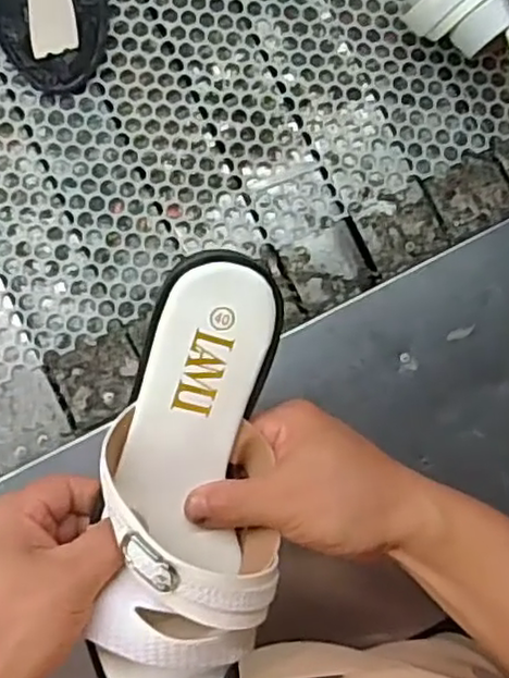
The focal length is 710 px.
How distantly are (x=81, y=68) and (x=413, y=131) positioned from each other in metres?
0.270

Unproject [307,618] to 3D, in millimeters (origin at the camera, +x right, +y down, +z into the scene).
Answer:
(39, 207, 538)

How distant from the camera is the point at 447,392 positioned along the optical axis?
539 mm

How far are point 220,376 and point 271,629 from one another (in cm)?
25.8

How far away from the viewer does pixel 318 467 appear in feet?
1.203

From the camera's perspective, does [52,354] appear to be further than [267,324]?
Yes

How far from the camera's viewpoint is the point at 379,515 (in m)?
0.361

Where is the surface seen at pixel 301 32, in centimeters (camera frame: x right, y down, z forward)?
(3.8, -24.9, 56.0)

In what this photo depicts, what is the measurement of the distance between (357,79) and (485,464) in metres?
0.316

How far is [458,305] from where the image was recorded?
0.540 meters

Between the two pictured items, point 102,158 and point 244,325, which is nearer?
point 244,325

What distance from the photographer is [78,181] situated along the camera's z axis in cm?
54.6

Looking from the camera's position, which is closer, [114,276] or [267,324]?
[267,324]

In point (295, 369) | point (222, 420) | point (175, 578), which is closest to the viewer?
point (175, 578)

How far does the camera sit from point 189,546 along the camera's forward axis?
385 millimetres

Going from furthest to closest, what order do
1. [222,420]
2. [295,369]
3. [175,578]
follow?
[295,369], [222,420], [175,578]

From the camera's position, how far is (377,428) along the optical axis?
536 millimetres

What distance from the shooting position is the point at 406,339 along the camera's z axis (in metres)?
0.538

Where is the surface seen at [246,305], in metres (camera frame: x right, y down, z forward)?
(-0.004, -0.017, 0.353)

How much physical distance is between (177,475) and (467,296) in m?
0.278

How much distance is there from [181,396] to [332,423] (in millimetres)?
83

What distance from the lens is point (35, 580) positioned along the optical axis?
1.058 ft

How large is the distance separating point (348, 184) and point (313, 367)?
0.151 m
